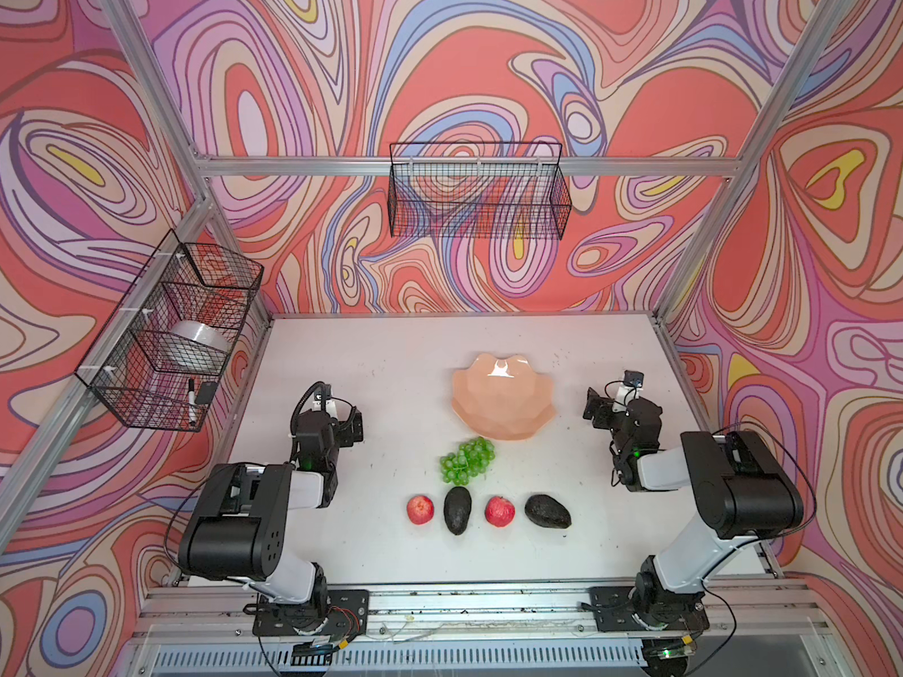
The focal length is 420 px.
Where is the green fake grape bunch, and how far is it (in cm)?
(473, 457), 89.1 cm
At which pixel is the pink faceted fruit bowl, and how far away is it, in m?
(505, 398), 1.040 m
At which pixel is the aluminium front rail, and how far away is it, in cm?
(393, 613), 75.9 cm
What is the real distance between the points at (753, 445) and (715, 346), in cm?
58.3
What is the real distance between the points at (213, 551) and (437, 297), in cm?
91.3
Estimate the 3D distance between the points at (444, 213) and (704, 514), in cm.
82.7
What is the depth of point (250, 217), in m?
1.02
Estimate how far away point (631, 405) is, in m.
0.78
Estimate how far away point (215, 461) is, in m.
0.98
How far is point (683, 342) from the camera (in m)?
1.20
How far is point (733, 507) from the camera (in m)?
0.48
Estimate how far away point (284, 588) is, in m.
0.57
